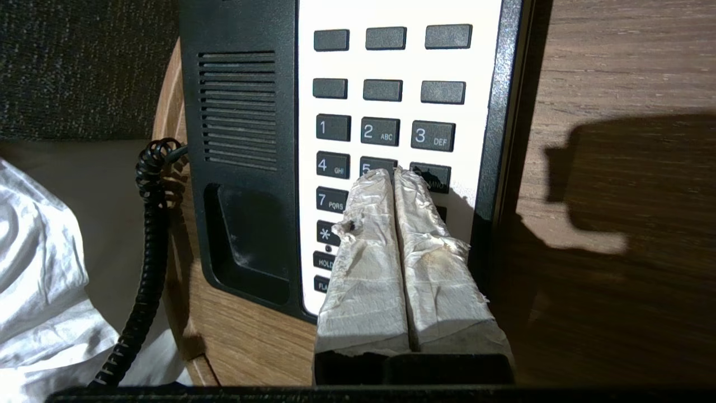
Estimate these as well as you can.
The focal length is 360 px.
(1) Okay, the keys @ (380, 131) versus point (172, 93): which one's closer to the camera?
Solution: The closer one is the keys @ (380, 131).
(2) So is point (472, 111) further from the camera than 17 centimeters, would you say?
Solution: no
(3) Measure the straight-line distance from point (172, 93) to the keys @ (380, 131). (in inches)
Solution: The distance is about 6.6 inches.
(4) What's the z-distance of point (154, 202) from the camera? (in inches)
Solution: Estimated at 9.6 inches.
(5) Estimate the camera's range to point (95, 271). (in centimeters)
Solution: Point (95, 271) sits about 48.4 centimeters away.
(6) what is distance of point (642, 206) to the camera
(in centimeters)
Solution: 13.9 centimeters from the camera.
